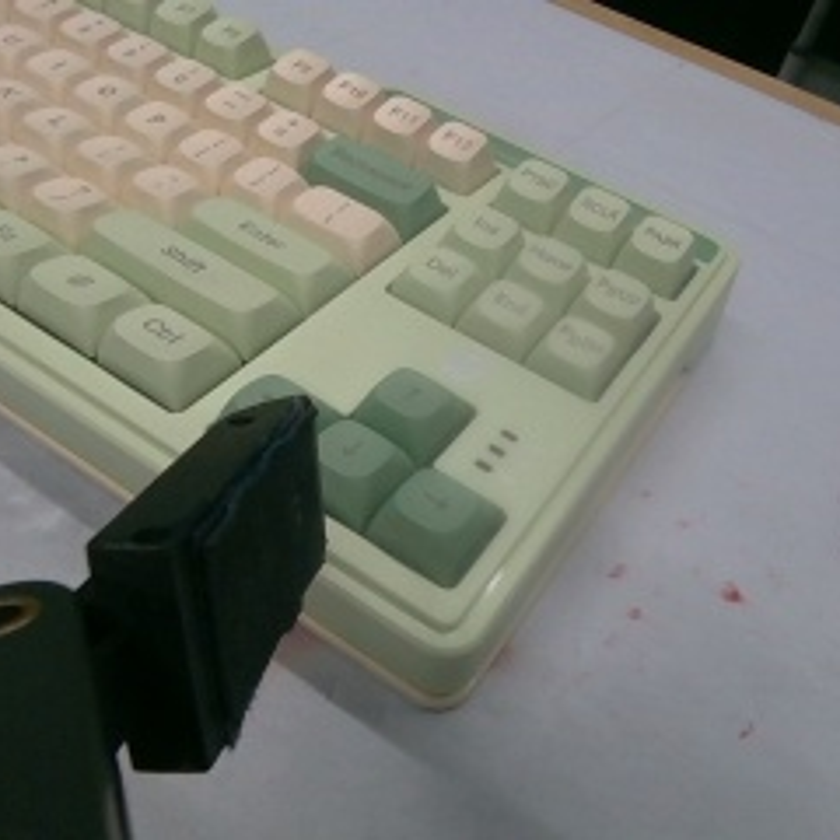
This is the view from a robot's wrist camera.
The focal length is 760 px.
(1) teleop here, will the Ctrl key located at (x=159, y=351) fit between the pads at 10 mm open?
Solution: No
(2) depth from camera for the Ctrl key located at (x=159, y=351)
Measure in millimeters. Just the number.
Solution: 149
